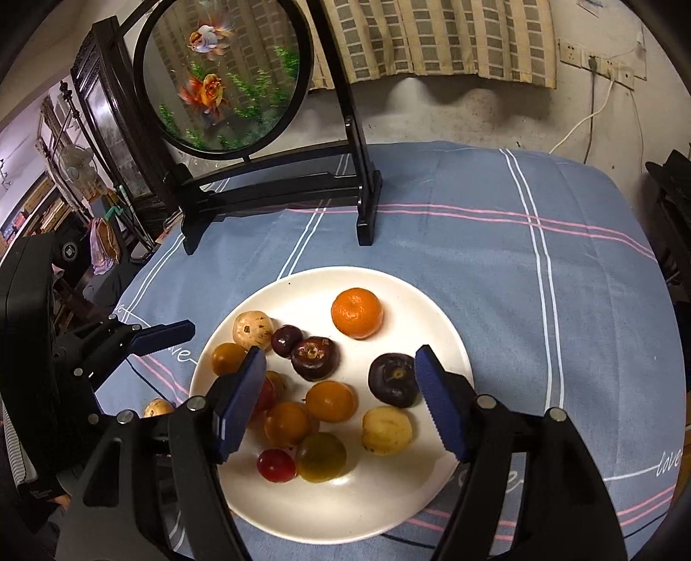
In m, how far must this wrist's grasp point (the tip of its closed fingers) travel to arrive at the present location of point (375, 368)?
0.084

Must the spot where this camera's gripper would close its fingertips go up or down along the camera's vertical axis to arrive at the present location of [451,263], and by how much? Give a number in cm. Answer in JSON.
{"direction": "up", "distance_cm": 5.6}

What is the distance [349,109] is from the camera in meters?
0.260

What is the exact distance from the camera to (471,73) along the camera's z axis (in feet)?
1.758

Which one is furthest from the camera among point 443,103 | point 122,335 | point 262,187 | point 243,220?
point 443,103

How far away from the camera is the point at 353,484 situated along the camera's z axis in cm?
16.2

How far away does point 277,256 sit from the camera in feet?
1.173

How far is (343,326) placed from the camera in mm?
229

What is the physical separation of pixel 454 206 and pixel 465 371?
22.3 centimetres

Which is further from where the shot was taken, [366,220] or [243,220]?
[243,220]

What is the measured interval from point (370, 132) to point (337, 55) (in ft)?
2.534

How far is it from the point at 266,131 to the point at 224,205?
0.182m

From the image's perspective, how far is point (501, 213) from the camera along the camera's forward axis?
28.2 cm

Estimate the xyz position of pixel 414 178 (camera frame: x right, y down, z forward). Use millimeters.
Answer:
(112, -159, 377)

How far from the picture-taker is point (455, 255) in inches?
10.68

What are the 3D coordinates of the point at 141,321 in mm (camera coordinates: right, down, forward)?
(-336, 67, 347)

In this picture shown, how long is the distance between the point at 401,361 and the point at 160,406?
26.6cm

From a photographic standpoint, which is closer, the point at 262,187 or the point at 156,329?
the point at 156,329

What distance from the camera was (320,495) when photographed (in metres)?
0.161

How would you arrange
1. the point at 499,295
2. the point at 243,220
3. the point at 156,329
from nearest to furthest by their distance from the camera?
the point at 156,329, the point at 499,295, the point at 243,220

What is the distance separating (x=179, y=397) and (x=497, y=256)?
1.289 feet

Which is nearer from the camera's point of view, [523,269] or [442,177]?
[523,269]

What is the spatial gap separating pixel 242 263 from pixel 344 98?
0.852ft

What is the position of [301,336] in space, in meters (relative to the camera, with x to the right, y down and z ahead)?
(-0.038, 0.052, 0.244)

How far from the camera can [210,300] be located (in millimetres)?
335

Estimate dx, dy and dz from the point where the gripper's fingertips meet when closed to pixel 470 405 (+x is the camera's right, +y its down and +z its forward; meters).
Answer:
(0.040, 0.003, -0.057)

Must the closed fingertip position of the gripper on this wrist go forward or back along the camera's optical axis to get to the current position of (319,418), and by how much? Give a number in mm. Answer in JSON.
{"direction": "forward", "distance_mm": 61}
